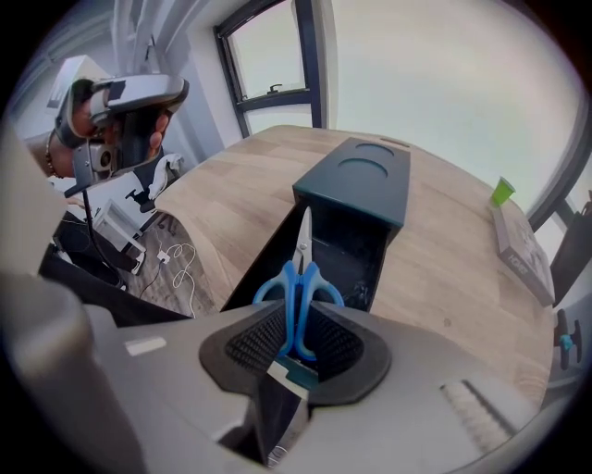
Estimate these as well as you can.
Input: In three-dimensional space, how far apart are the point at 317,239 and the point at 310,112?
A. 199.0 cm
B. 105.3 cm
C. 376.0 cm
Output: B.
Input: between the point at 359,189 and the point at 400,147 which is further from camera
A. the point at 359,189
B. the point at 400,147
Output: B.
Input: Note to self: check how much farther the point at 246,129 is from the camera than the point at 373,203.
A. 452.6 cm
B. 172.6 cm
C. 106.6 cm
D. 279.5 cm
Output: C.
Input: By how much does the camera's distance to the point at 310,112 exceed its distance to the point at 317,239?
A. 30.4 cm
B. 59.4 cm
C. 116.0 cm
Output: B.
